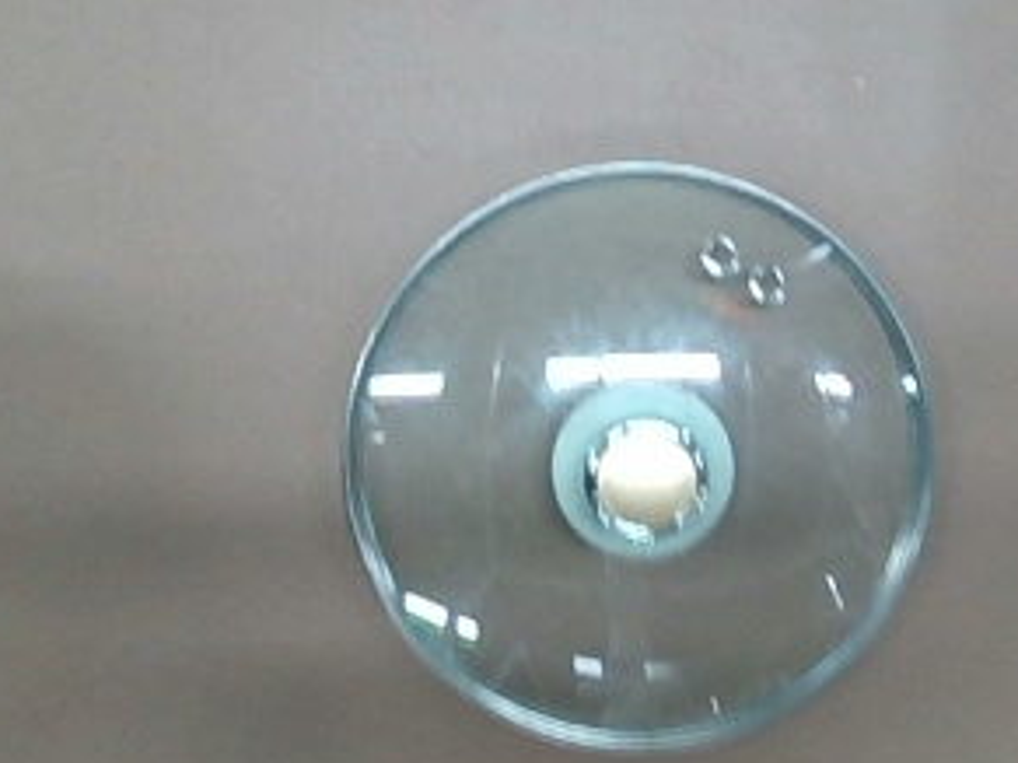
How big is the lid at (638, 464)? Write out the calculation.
Real size ~ 24.0 cm
Opposite edges: (638, 166), (638, 747)
Apparent size = 747 - 166 = 581 px
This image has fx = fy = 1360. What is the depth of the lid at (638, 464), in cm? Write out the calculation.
Distance = focal length * real size / apparent size = 1360 * 24.0 / 581 = 56.2 cm
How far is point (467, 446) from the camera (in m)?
0.56
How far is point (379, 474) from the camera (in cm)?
55.9
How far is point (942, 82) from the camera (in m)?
0.54
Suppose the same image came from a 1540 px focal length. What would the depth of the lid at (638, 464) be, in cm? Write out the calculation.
Distance = focal length * real size / apparent size = 1540 * 24.0 / 581 = 63.6 cm
